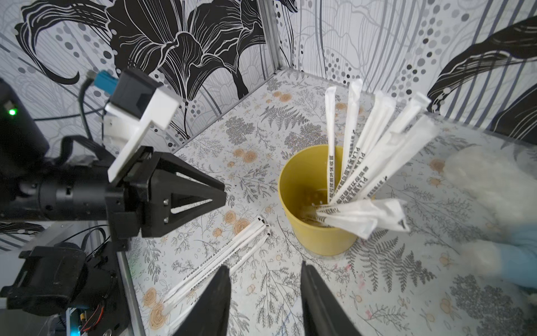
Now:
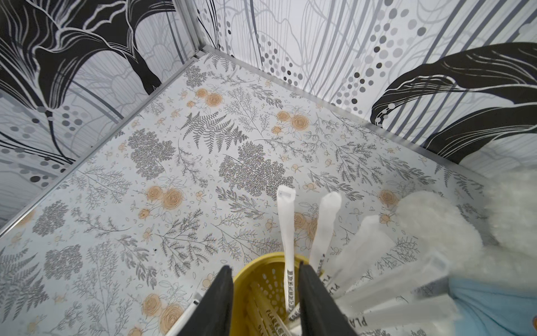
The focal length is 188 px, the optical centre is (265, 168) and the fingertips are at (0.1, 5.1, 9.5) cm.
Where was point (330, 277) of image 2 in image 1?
[358, 150]
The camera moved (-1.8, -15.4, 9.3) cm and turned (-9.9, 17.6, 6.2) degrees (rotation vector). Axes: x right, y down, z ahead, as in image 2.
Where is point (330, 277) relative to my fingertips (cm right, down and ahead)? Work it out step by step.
Match in image 1: (358, 150)
Lens distortion: small
With the camera's turn undone = (358, 150) rotated by (9.9, -17.6, -6.2) degrees = (292, 113)
Disparity in y = 113 - 277 = -164 px
Pixels from centre = 113 - 168 = -55 px
Depth = (focal length * move down - pixels from centre * move ahead) / disparity = (188 * (-15.4) - (-55) * 9.3) / (-164) = (-2895.2 - (-511.5)) / (-164) = -2383.7 / (-164) = 14.5 cm
Right of the camera ~ 5.0 cm
Down from the camera ~ 7.8 cm
Offset = (right, down, depth) - fingertips = (5.0, 7.8, 14.5) - (0.1, 5.1, 9.5) = (4.9, 2.7, 5.0) cm
If I closed now, would that point be between the fingertips? no
